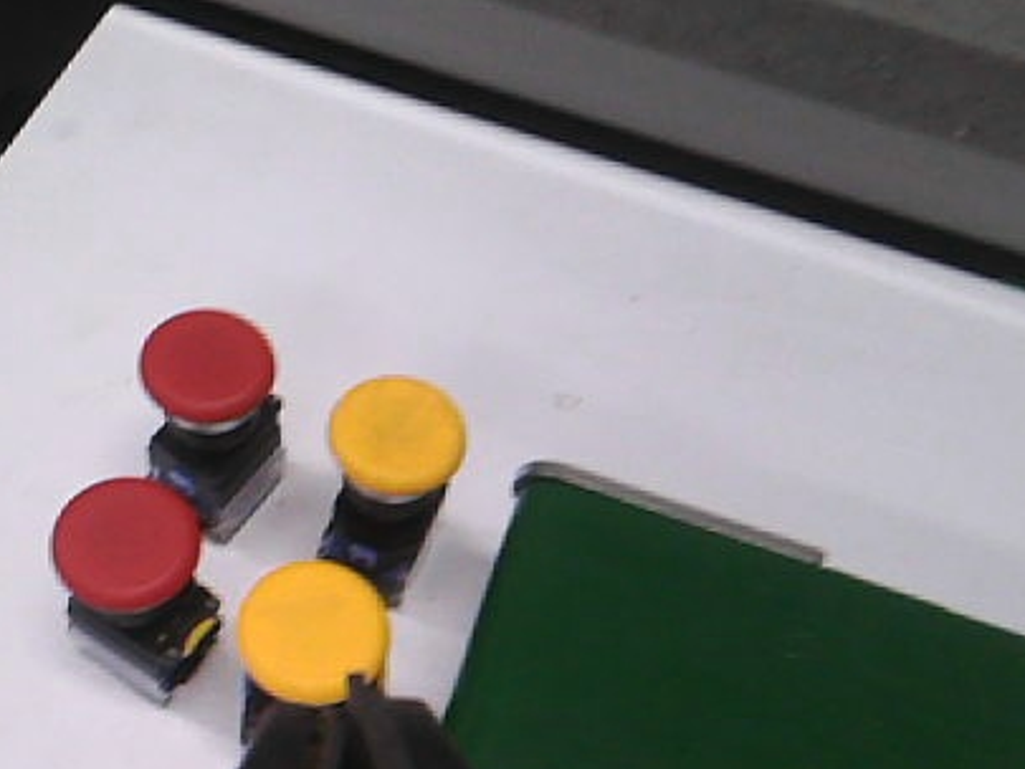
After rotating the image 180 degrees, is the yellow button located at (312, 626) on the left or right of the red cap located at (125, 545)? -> Left.
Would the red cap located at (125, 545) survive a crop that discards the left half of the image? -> No.
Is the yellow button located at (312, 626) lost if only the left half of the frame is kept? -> No.
